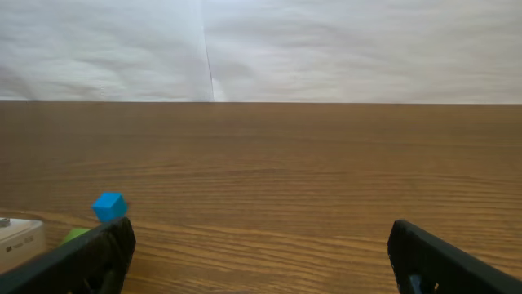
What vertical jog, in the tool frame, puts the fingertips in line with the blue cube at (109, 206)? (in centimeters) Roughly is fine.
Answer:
down by 14 centimeters
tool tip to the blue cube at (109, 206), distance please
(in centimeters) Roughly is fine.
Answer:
30 centimeters
